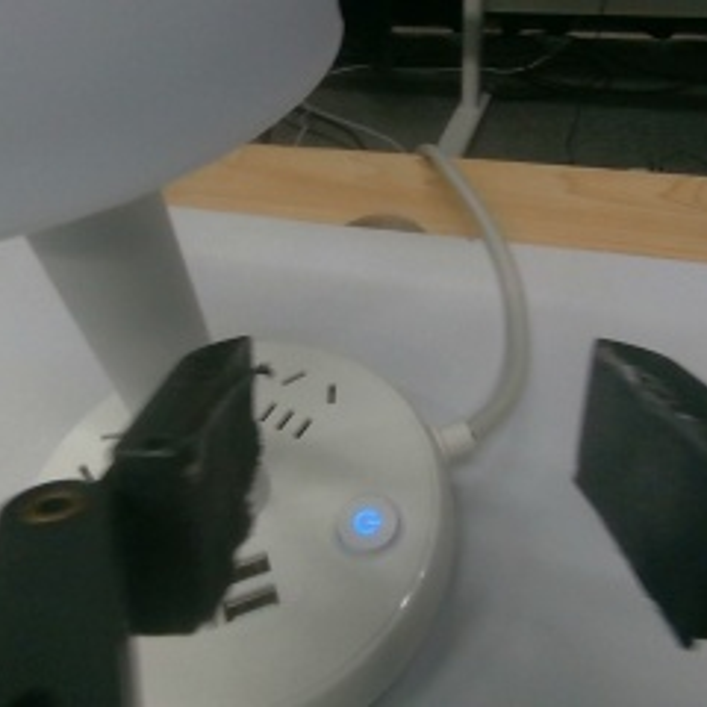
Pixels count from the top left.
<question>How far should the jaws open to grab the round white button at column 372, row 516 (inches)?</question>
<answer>~0.6 inches.</answer>
